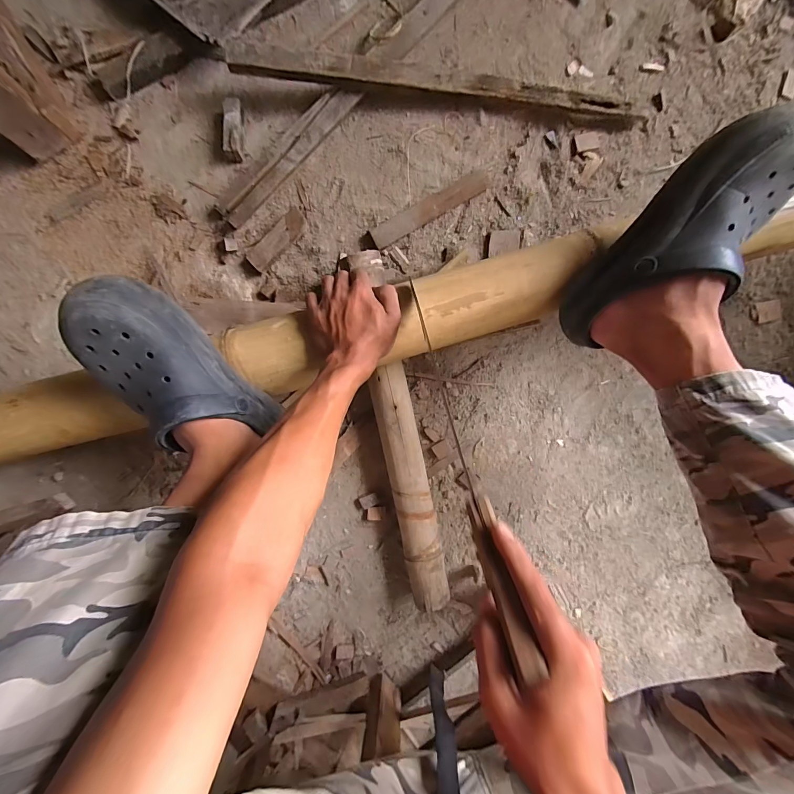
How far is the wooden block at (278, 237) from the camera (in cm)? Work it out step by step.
Opposite edges: (303, 214), (251, 266)
Physical size ≈ 11.2 cm
Apparent size = sqrt((303 - 251)^2 + (266 - 214)^2) = 74 px
Focal length ≈ 370 px
Depth = focal length * physical size / apparent size = 370 * 11.2 / 74 = 56.0 cm
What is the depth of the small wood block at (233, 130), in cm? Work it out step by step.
Opposite edges: (231, 97), (233, 163)
Physical size ≈ 9.9 cm
Apparent size = sqrt((233 - 231)^2 + (163 - 97)^2) = 66 px
Depth = focal length * physical size / apparent size = 370 * 9.9 / 66 = 55.5 cm
